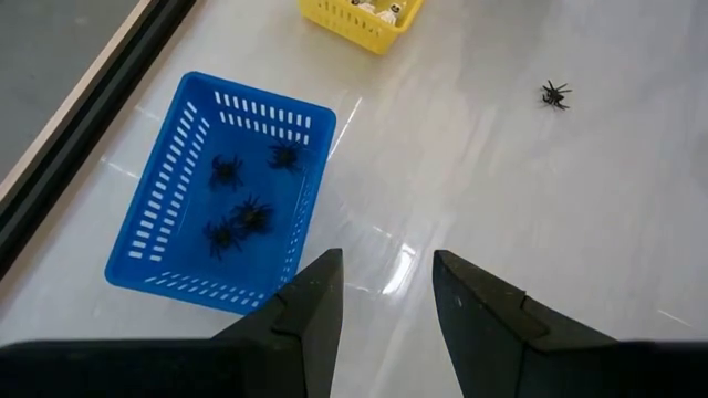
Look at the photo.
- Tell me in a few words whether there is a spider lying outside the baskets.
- Yes, there is one.
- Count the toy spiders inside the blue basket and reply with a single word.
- Four
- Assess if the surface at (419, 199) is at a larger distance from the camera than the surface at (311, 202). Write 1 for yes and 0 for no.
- 1
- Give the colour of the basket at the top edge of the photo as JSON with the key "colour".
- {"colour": "yellow"}
